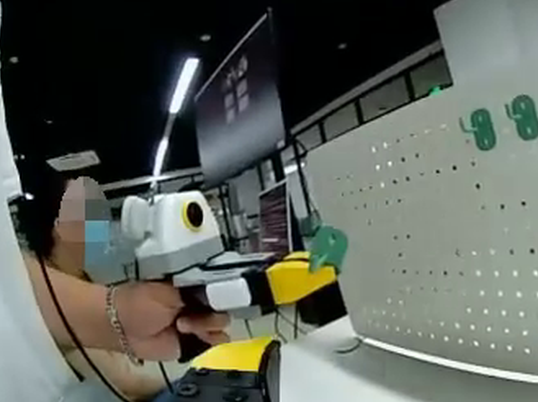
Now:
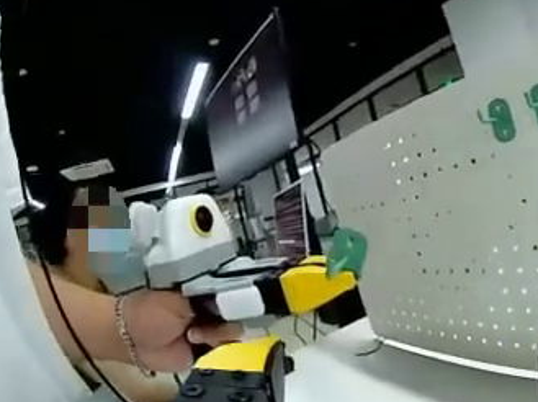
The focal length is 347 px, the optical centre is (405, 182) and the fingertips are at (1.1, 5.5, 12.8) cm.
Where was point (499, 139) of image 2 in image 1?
[480, 148]
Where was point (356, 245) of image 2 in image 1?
[338, 242]
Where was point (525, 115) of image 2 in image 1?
[506, 125]
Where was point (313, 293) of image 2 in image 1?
[296, 286]
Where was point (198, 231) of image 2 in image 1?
[189, 226]
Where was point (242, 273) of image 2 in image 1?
[230, 266]
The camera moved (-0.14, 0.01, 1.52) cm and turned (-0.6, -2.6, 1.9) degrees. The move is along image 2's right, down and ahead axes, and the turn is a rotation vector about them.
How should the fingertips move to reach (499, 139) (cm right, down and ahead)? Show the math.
Match in image 1: (480, 148)
Lens distortion: small
With the camera's turn undone = (480, 148) rotated by (0.6, 2.6, -1.9) degrees = (495, 141)
Parallax in x = 495 - 499 = -4 px, too small to triangulate
Depth by eye ≈ 34.8 cm
Right of the camera ≈ 9.7 cm
Down from the camera ≈ -4.5 cm
Offset = (right, down, depth) - fingertips = (9.7, -4.5, 34.8) - (1.1, 5.5, 12.8) = (8.6, -10.0, 22.0) cm
Between the fingers? no
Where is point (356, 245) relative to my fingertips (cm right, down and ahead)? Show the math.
Match in image 1: (338, 242)
Lens distortion: small
With the camera's turn undone = (338, 242) rotated by (0.6, 2.6, -1.9) degrees = (356, 240)
Parallax in y = 240 - 245 = -5 px, too small to triangulate
Depth by eye ≈ 22.5 cm
Right of the camera = (x - centre x) * depth / focal length = (356 - 405) * 22.5 / 347 = -3.2 cm
Down from the camera = (y - centre y) * depth / focal length = (245 - 182) * 22.5 / 347 = 4.1 cm
Offset = (right, down, depth) - fingertips = (-3.2, 4.1, 22.5) - (1.1, 5.5, 12.8) = (-4.3, -1.4, 9.7) cm
Between the fingers? no
